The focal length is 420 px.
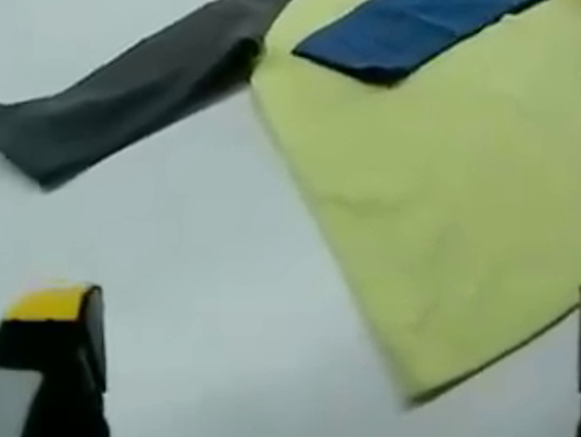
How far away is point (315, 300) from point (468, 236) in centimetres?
8.0

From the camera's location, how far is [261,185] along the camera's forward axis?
230 mm

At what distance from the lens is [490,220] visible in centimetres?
19.3

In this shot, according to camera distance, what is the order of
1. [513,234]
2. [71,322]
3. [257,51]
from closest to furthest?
1. [71,322]
2. [513,234]
3. [257,51]

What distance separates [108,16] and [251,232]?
1.147 ft

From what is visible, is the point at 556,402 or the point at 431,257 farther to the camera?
the point at 431,257

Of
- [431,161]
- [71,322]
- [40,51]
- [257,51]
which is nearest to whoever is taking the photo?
[71,322]

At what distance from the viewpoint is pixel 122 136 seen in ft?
0.874

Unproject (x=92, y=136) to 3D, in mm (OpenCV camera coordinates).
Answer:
(-142, -51, 267)

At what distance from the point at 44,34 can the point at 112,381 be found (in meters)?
0.429

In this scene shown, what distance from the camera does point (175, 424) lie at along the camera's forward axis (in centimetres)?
15.9

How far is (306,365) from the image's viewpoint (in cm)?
17.0

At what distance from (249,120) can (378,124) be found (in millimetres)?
83

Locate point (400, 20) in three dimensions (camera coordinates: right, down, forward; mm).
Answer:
(90, -161, 303)

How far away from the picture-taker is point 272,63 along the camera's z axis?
294 mm

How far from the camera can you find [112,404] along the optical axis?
0.166 metres

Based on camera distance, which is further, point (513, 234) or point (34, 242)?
point (34, 242)

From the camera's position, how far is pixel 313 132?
0.246m

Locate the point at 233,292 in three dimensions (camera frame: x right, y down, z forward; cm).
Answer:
(-2.7, 3.6, 19.4)

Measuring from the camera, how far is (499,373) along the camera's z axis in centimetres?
15.2

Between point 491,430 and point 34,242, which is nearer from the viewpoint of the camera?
point 491,430

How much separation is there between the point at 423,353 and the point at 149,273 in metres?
0.136

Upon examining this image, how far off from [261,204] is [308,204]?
2.5 cm
